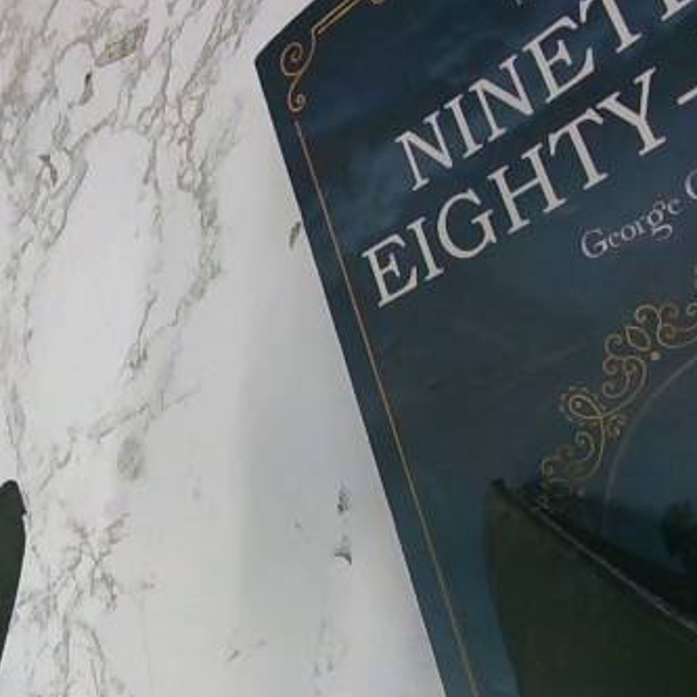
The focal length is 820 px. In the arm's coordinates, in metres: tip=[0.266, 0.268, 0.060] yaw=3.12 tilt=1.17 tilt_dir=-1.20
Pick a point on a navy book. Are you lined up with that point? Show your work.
Navy book: at (610, 141)
Going straight down, the gripper lands at: (402, 510)
Gap right in the image ≈ 0.058 m
Gap up in the image ≈ 0.063 m
Image right, in the arm's axes = (cos(yaw), sin(yaw)) = (cos(3.12), sin(3.12)) = (-1.000, 0.022)
Image up, in the arm's axes = (-sin(yaw), cos(yaw)) = (-0.022, -1.000)
Move = gap right × image right + gap up × image up = 0.058 × (-1.000, 0.022) + 0.063 × (-0.022, -1.000) = (-0.059, -0.062) m
Target = tip + move = (0.266, 0.268) + (-0.059, -0.062) = (0.207, 0.206) m
Length of the move = √((-0.059)² + (-0.062)²) = 0.086 m
Lined up (within 0.02 m)? 0.086 ≥ 0.02, so no
